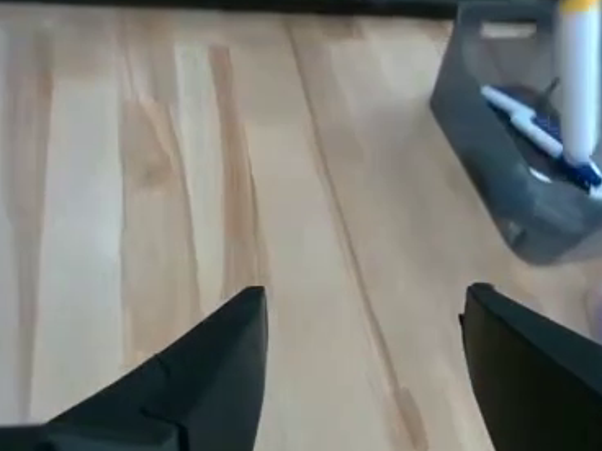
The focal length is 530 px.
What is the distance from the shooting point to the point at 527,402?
0.082 meters

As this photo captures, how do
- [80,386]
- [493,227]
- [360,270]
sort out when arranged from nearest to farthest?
[80,386] < [360,270] < [493,227]

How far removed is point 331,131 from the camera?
0.407 meters

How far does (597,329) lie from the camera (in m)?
0.339

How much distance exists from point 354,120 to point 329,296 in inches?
6.24

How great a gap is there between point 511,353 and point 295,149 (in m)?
0.316

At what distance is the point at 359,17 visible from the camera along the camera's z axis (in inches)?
19.81

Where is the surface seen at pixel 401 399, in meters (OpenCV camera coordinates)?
(0.056, 0.097, 0.296)

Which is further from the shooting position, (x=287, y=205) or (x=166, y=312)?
(x=287, y=205)

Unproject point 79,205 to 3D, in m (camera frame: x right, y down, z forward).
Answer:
(-0.135, -0.013, 0.333)

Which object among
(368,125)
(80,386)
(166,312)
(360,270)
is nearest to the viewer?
(80,386)

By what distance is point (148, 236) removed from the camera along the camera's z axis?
1.077 ft

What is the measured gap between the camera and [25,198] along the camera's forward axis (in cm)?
32.9

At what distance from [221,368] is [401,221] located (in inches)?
12.11

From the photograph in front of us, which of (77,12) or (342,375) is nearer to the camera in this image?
(342,375)

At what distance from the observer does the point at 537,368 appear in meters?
0.078

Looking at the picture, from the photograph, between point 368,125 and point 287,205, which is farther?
point 368,125

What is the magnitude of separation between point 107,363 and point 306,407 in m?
0.107

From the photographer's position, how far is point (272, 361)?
296 mm

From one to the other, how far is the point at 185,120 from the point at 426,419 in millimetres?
256

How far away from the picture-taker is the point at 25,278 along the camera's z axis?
0.300 m

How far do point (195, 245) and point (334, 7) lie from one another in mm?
283

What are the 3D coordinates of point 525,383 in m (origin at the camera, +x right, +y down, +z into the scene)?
(0.035, 0.025, 0.082)
